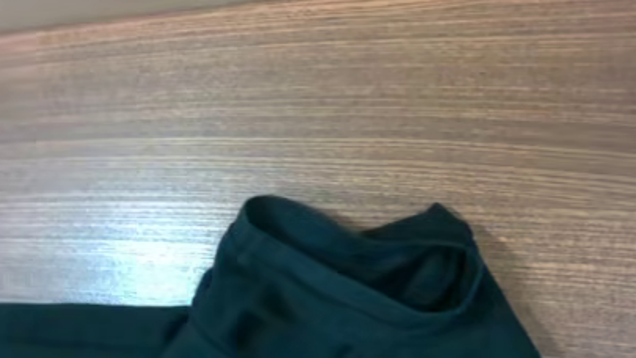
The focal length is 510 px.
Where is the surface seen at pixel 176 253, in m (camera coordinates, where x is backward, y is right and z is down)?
(-0.308, -0.085, 0.045)

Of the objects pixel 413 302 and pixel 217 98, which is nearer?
pixel 413 302

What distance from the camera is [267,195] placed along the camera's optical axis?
28.5 cm

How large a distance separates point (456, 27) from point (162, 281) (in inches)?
9.03

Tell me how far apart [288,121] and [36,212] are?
0.188 meters

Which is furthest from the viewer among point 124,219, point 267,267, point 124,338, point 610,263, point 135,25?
point 135,25

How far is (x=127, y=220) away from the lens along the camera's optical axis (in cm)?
32.7

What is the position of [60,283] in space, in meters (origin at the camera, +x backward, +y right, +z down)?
(-0.327, -0.165, 0.067)

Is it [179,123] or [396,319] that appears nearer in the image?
[396,319]

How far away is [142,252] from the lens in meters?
0.316

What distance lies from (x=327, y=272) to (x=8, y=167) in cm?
26.3

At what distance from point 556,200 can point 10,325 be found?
339 mm

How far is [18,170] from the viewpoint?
0.370 m

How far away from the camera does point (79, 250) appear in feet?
1.085

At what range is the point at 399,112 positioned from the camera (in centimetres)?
29.2

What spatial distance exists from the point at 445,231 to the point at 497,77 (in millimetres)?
94

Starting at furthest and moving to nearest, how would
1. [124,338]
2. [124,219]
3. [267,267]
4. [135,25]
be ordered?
[135,25], [124,219], [124,338], [267,267]

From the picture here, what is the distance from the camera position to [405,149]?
0.284 metres

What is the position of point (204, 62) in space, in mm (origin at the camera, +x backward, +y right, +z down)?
(-348, -76, -78)

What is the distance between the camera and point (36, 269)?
0.337m

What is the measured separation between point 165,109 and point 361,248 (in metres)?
0.172

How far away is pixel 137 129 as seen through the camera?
1.141 feet

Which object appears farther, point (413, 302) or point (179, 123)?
point (179, 123)
